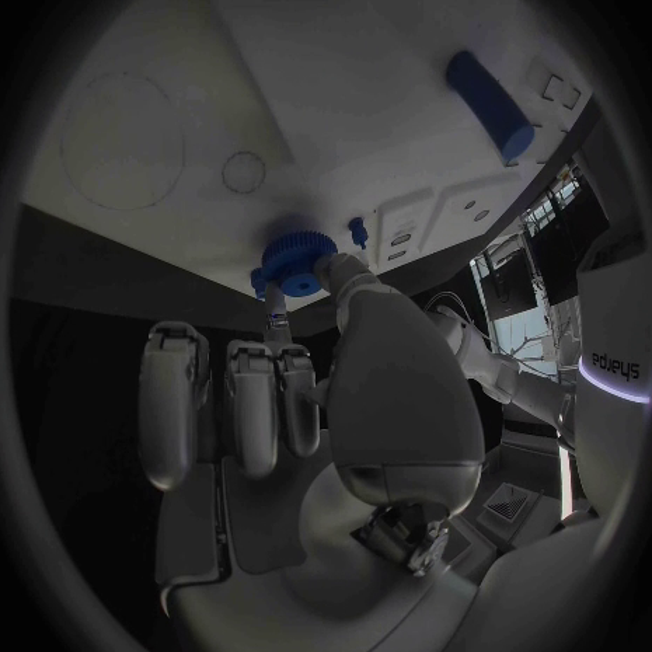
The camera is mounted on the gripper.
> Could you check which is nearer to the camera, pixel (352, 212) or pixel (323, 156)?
Pixel (323, 156)
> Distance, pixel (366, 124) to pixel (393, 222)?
4.1 inches
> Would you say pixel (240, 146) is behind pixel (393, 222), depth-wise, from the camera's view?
No
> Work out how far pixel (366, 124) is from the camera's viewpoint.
2.4 inches
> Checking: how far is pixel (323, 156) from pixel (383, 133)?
1.2 inches
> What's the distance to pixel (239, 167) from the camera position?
3.0 inches
